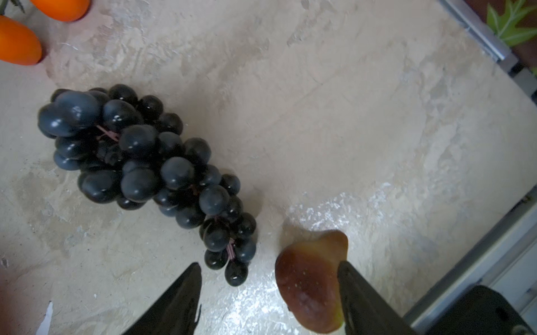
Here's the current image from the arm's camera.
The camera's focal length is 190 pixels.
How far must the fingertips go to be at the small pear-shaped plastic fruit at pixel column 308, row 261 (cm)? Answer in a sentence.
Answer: That's about 3.7 cm.
